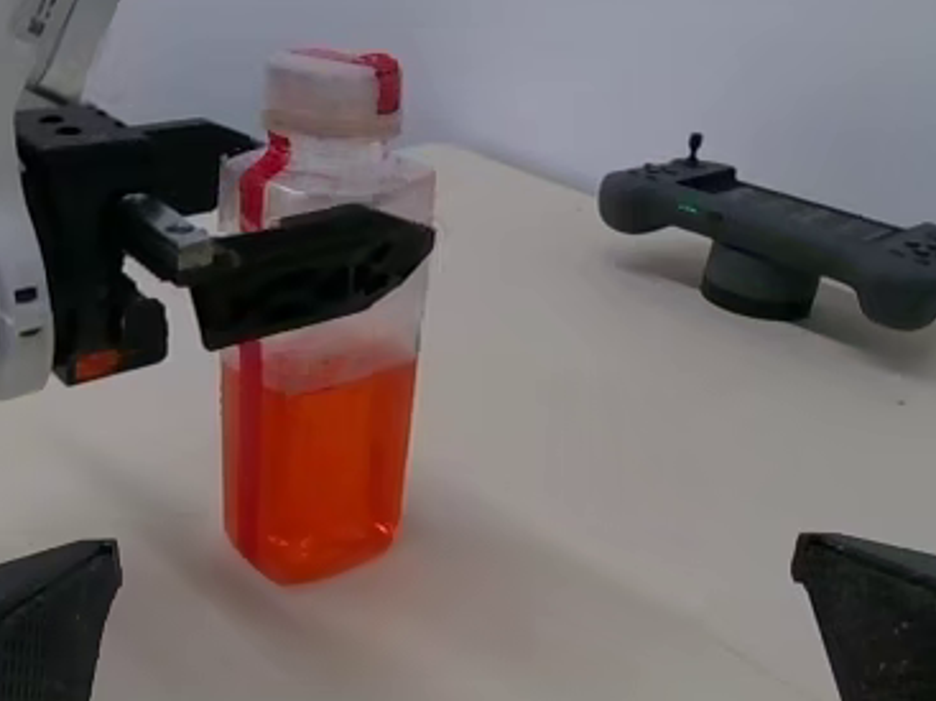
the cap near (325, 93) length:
3.7 centimeters
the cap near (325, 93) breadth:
2.3 centimeters
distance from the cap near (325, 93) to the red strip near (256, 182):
3.0 centimeters
